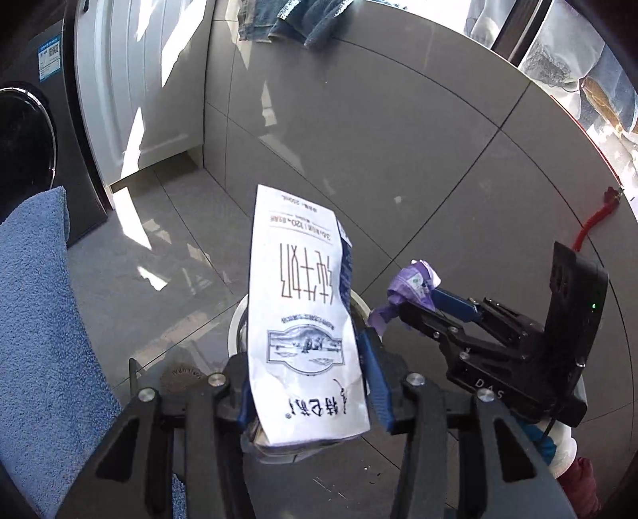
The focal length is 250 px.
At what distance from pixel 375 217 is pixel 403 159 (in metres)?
0.127

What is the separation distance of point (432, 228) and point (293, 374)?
0.340 m

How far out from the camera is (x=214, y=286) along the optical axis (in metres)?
0.646

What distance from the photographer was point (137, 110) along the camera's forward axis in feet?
1.518

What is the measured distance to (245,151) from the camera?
1.996ft

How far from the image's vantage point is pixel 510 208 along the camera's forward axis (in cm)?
23.6

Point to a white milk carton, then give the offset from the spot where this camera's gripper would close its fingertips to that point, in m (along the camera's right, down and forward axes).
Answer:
(302,319), offset (-0.005, -0.015, -0.034)

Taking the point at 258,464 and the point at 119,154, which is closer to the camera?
the point at 258,464

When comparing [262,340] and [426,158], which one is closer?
[262,340]

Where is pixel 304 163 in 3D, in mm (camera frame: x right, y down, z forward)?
(-24, -218, 475)

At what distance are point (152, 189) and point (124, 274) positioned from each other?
1.207ft

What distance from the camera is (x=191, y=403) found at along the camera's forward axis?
62 millimetres

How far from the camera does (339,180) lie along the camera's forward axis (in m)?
0.436

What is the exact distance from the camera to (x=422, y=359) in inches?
20.23

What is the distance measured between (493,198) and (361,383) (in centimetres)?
29.7

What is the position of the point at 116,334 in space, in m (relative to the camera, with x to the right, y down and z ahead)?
(-0.543, 0.179, 0.485)

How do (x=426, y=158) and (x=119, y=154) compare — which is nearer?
(x=426, y=158)

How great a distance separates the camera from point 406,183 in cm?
33.9
